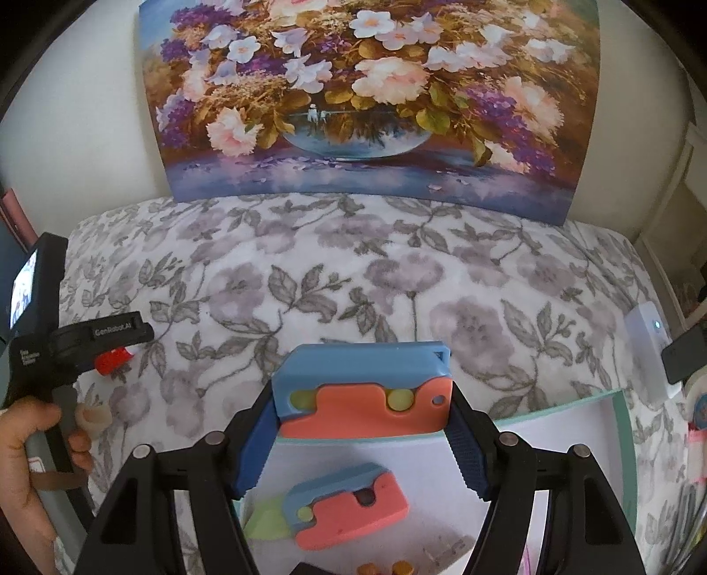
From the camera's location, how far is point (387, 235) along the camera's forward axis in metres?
0.27

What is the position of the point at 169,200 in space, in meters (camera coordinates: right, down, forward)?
(-0.330, -0.193, 0.360)

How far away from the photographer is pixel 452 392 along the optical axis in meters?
0.10

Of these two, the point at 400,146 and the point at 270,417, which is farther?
the point at 400,146

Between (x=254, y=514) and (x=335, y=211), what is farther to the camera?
(x=335, y=211)

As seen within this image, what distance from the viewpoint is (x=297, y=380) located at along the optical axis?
0.10 metres

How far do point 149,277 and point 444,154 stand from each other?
1.230 ft

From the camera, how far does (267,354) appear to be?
201 millimetres

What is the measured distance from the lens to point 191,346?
207 millimetres

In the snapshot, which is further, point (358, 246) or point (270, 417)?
point (358, 246)

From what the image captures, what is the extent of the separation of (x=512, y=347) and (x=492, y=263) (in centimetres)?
9.1

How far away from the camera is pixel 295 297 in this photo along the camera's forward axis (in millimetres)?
229

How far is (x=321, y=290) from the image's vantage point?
0.23 metres

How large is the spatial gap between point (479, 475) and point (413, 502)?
10.2 cm

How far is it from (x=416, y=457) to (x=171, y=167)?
47.7 centimetres

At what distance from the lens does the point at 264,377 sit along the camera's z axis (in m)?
0.19

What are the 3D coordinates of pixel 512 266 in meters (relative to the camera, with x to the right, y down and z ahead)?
(0.155, -0.045, 0.239)

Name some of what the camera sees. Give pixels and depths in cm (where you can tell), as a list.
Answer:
- flower painting [366,102]: 22.4 cm
- red bottle [112,359]
- white tray [623,442]
